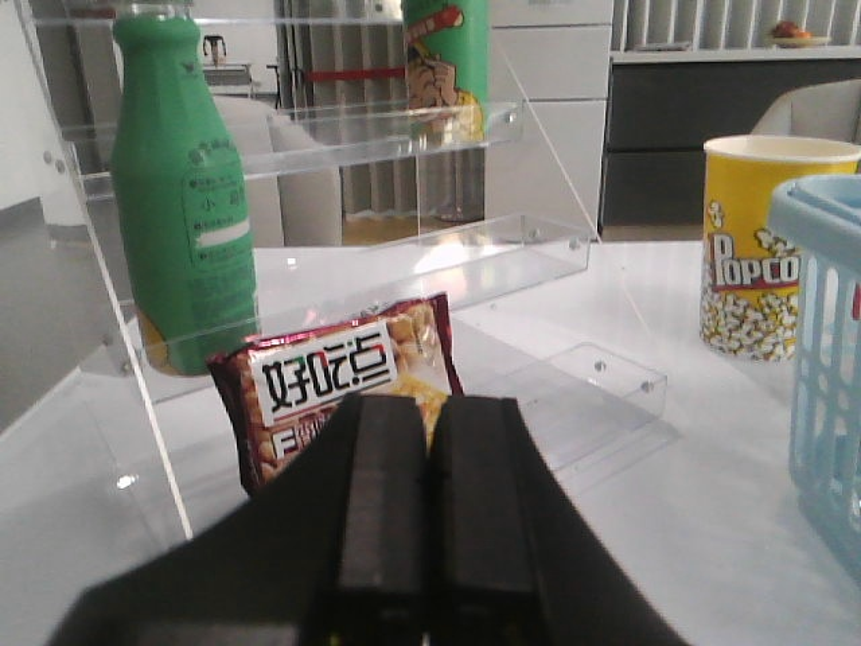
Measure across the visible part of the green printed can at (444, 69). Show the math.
Real size ~ 6.1 cm
Opposite edges: (408, 69), (487, 69)
Size in pixels = 487 - 408 = 79 px
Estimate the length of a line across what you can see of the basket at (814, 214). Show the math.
Real size ~ 20.0 cm
Opposite edges: (814, 176), (814, 525)
Size in pixels = 525 - 176 = 349 px
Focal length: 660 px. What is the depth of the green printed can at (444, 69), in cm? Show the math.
Distance from the camera = focal length * real size / size in pixels = 660 * 6.1 / 79 = 51.0 cm
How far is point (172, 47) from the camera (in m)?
0.321
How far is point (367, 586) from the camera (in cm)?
7.0
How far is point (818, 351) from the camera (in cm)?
36.1
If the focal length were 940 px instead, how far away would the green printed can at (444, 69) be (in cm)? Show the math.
Distance from the camera = focal length * real size / size in pixels = 940 * 6.1 / 79 = 72.6 cm
